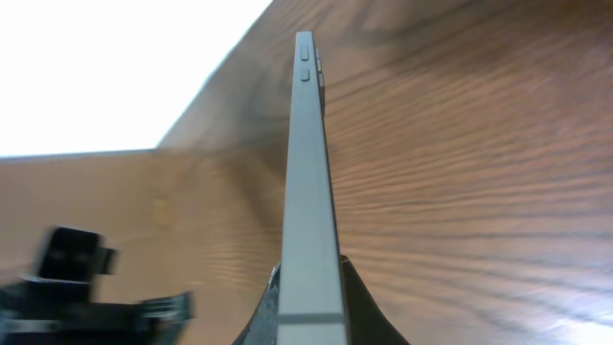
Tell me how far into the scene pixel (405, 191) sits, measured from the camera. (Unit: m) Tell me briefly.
The camera is separated from pixel (405, 191) by 0.249 m.
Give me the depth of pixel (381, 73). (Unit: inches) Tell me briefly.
The estimated depth of pixel (381, 73) from the camera is 10.1 in.
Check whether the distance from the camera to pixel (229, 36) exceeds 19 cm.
yep
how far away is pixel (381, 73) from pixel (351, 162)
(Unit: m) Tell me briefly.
The vector from pixel (351, 162) to pixel (381, 73) has a length of 0.083 m.
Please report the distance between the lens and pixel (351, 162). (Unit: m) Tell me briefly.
From where the picture was taken, pixel (351, 162) is about 0.291 m away.
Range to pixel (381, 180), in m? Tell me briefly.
The depth of pixel (381, 180) is 0.266 m.
